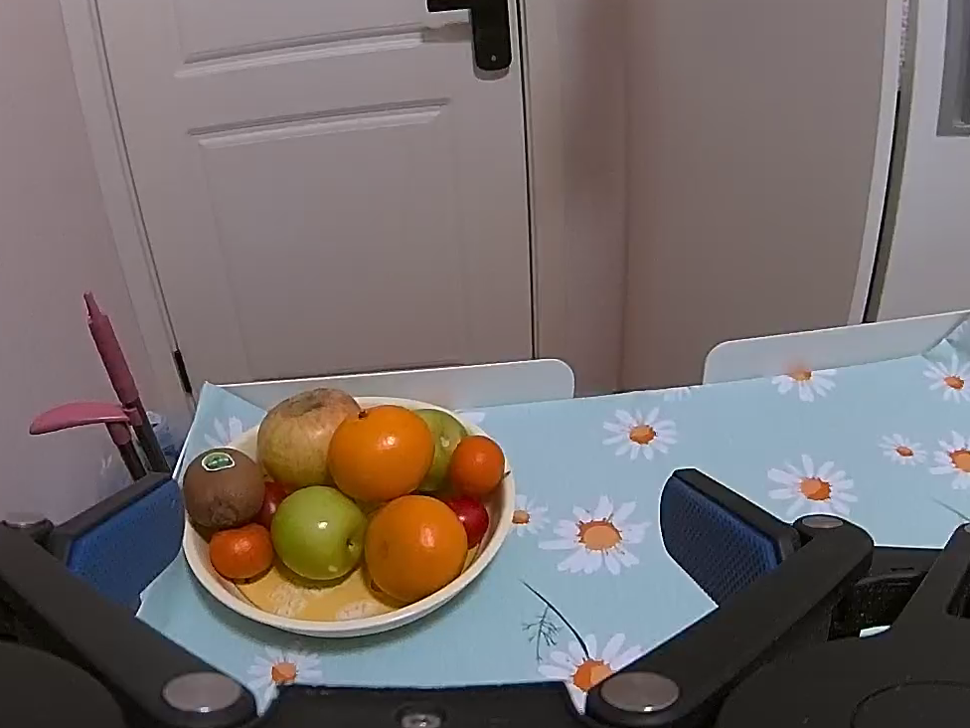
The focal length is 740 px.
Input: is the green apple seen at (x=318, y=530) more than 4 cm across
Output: yep
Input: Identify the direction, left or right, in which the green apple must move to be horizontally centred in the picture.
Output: right
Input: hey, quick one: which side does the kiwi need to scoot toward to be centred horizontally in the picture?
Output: right
